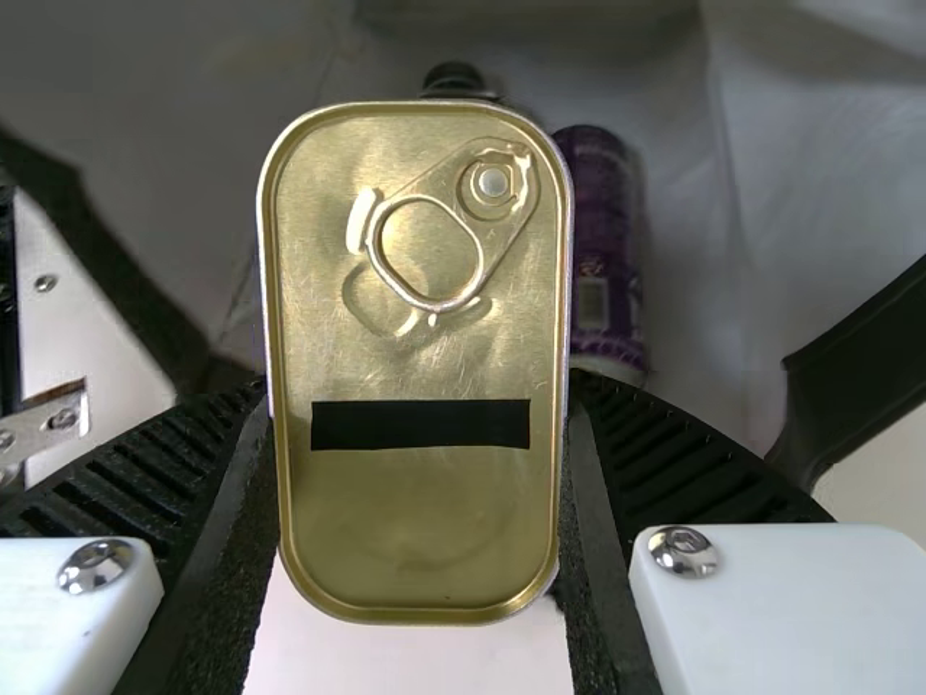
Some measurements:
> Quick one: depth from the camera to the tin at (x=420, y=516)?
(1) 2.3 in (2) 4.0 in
(2) 4.0 in
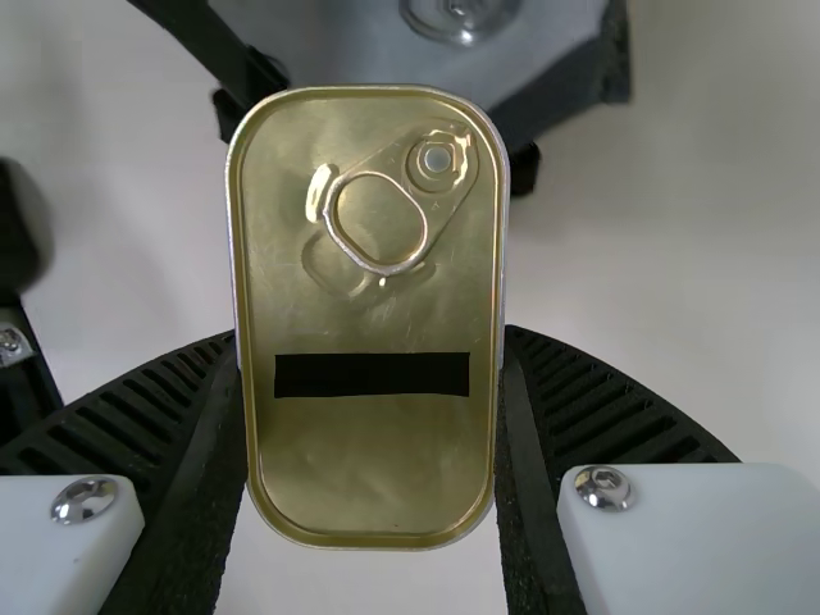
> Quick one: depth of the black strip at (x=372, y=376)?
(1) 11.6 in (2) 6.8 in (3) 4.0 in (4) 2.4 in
(3) 4.0 in
